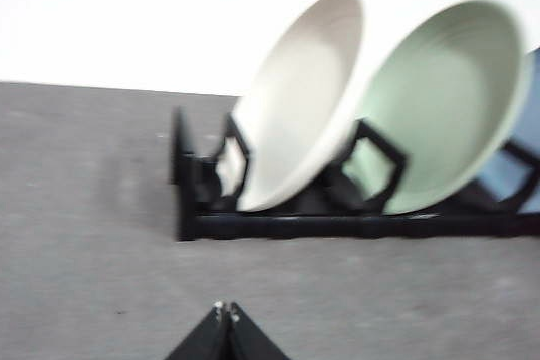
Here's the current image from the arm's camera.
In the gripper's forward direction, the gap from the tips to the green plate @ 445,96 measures 32 cm.
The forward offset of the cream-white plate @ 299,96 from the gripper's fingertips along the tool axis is 31 cm.
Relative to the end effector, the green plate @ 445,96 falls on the right.
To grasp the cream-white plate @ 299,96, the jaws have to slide right.
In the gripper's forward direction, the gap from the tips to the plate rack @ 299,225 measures 26 cm.
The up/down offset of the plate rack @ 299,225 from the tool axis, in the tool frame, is 7 cm down.
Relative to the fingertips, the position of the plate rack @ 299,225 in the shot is higher.
